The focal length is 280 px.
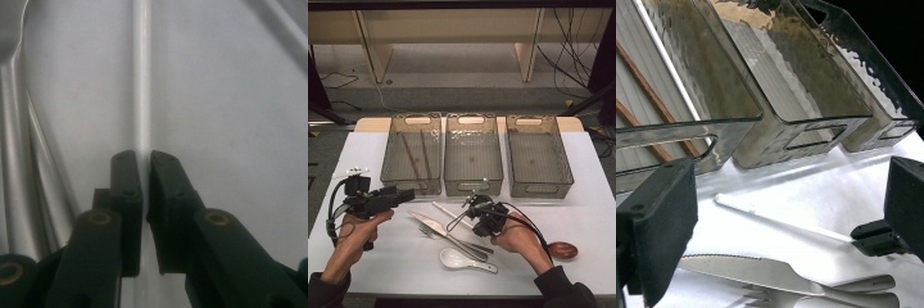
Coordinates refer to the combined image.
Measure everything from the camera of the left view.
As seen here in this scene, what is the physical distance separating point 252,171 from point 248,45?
0.056m

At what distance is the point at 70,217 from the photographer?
0.117 meters

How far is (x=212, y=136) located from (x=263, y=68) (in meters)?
0.038

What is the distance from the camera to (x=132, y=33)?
0.126 m

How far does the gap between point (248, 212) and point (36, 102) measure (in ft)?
0.346

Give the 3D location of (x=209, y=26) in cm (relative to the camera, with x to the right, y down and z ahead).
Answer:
(2.5, -5.8, 13.0)

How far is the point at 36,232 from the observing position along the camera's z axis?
0.112 m

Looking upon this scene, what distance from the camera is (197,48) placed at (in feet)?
0.422

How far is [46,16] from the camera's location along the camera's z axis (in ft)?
0.402

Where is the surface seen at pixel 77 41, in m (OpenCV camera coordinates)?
(-0.035, -0.051, 0.123)

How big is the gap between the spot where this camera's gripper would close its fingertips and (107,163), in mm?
18

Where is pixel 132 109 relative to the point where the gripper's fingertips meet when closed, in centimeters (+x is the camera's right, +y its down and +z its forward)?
(-0.4, -2.6, 1.2)

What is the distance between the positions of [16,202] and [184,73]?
9.2 cm

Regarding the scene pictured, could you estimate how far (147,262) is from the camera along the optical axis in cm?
10.3

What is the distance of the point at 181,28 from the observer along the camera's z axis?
0.421ft

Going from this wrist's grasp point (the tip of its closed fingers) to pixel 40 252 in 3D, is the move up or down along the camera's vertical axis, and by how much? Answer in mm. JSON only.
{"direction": "down", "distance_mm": 34}

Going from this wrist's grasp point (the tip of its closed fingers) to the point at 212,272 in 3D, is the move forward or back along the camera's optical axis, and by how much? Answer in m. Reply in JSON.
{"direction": "back", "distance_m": 0.056}

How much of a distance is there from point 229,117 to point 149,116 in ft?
0.115

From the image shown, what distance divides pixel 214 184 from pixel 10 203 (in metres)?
0.088

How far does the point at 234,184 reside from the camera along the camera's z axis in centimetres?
12.7

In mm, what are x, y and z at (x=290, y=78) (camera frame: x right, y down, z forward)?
(60, -33, 132)

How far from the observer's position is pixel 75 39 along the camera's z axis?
123mm
